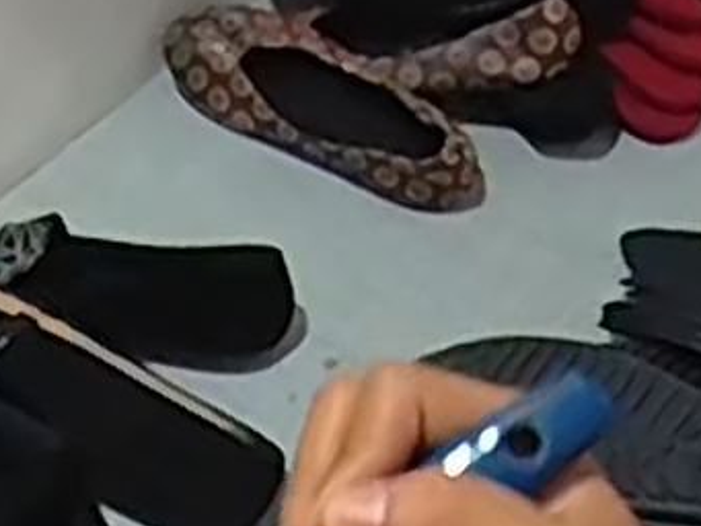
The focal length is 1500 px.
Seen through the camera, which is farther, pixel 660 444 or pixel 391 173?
pixel 391 173

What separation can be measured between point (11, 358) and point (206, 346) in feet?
0.453

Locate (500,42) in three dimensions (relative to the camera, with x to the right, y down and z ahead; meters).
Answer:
(0.090, -0.133, 0.914)

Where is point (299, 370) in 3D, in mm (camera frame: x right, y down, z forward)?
(-29, 60, 833)

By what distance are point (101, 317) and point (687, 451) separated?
0.375 m

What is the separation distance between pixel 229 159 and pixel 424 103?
0.127 metres

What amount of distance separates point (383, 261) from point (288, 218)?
0.062 meters

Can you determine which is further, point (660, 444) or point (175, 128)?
point (175, 128)

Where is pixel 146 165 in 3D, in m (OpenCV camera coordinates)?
(-0.129, -0.062, 0.948)

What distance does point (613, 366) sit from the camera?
670 millimetres

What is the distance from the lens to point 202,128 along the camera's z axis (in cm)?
96.3

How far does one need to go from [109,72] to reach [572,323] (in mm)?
340

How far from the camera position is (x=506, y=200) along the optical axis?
908 mm

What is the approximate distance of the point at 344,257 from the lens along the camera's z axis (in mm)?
873

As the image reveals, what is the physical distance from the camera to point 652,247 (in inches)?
34.28

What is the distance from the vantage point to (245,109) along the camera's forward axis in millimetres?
937

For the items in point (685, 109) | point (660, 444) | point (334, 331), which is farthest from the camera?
point (685, 109)

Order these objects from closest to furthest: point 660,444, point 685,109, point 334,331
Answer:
point 660,444 < point 334,331 < point 685,109

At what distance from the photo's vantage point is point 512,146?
92.7 centimetres

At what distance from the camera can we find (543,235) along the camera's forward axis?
889 millimetres

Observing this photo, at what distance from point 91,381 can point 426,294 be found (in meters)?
0.216

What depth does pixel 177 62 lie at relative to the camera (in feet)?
3.165
